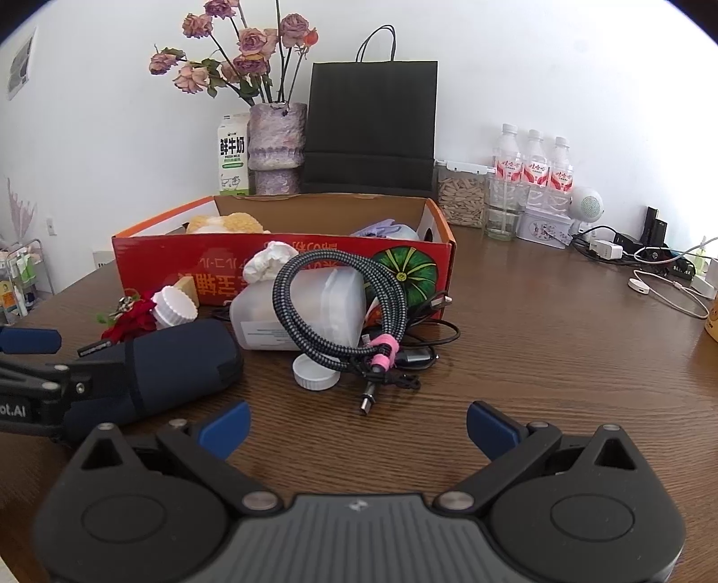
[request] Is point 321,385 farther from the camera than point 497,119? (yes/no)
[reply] No.
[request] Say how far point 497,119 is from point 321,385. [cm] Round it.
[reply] 69 cm.
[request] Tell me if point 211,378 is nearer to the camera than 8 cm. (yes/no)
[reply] No.
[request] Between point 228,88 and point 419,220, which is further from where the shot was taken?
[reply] Point 228,88.
